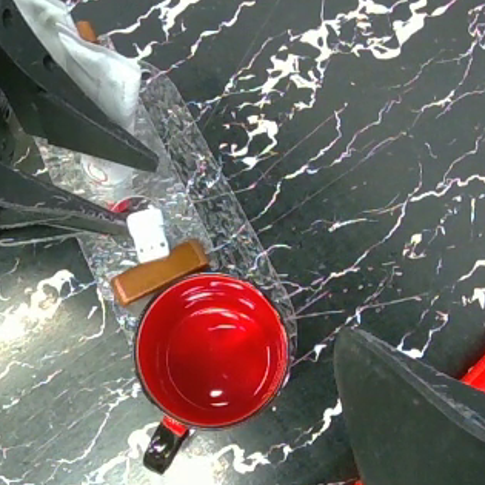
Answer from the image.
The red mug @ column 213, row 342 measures 8.7 centimeters across.
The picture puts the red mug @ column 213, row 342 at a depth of 37.4 centimeters.
